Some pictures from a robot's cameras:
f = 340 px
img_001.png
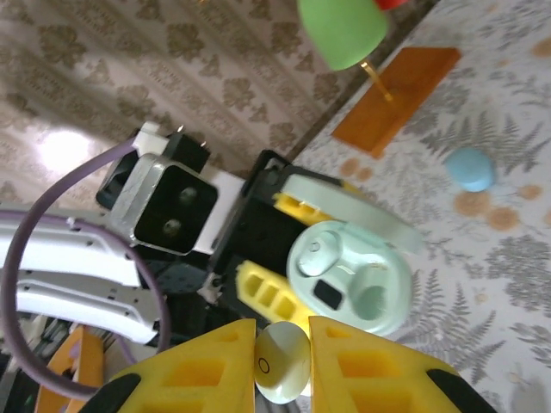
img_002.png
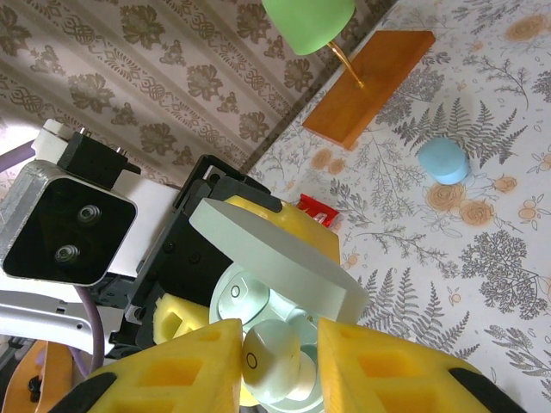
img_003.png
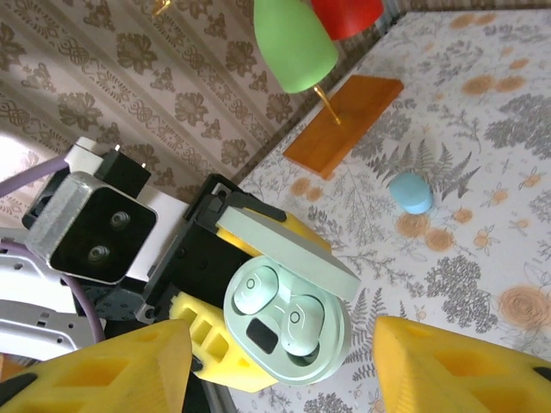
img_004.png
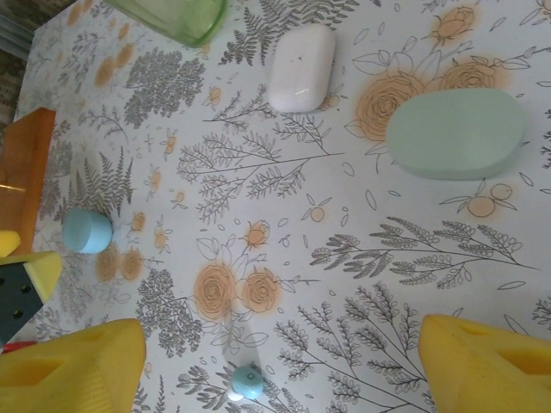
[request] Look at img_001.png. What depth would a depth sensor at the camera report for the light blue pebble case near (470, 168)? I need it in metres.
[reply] Relative to the camera, the light blue pebble case near (470, 168) sits at a depth of 0.387 meters.
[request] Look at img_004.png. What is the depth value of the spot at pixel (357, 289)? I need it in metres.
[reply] Along the camera's viewing axis, the spot at pixel (357, 289) is 0.190 meters out.
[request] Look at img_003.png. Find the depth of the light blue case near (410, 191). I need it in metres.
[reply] Measured from the camera, the light blue case near (410, 191) is 0.417 meters away.
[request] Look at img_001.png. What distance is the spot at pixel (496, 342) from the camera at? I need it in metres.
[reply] The camera is separated from the spot at pixel (496, 342) by 0.307 meters.
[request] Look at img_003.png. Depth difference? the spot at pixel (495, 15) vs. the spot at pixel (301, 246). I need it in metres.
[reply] Depth-wise, the spot at pixel (495, 15) exceeds the spot at pixel (301, 246) by 0.438 meters.
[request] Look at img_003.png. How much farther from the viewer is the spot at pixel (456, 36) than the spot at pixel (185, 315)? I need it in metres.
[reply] Along the viewing axis, the spot at pixel (456, 36) lies beyond the spot at pixel (185, 315) by 0.409 meters.
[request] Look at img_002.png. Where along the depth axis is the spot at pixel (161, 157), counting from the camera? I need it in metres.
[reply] Relative to the camera, the spot at pixel (161, 157) sits at a depth of 0.670 meters.
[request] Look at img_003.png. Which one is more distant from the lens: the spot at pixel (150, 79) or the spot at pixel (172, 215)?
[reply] Out of the spot at pixel (150, 79) and the spot at pixel (172, 215), the one further from the camera is the spot at pixel (150, 79).
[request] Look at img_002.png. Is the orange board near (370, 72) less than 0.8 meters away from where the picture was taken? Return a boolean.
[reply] True
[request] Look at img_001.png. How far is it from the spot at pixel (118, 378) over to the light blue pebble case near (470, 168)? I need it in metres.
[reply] The direct distance between the spot at pixel (118, 378) and the light blue pebble case near (470, 168) works out to 0.419 meters.
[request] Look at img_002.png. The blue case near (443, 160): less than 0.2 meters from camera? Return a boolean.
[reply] False
